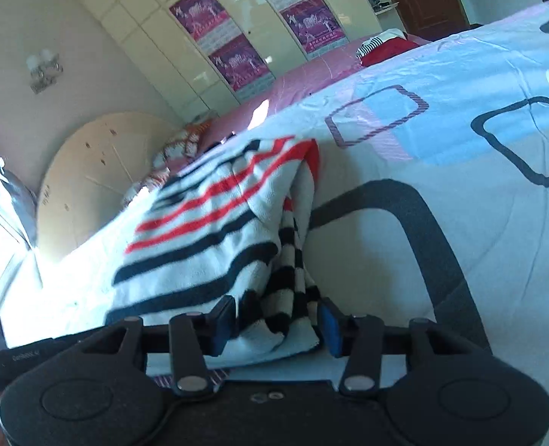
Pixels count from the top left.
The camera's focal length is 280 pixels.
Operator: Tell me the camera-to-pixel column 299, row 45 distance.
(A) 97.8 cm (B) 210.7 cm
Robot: B
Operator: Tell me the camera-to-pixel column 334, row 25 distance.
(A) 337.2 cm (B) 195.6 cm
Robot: B
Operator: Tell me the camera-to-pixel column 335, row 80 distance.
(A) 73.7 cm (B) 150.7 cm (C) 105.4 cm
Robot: C
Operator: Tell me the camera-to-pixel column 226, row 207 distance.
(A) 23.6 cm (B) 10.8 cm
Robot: A
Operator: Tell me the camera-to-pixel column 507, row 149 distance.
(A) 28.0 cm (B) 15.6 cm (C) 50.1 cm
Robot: B
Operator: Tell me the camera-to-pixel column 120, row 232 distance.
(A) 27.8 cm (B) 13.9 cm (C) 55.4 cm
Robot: C
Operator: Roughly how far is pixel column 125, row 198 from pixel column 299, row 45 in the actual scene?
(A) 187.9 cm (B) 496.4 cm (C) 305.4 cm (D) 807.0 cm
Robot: A
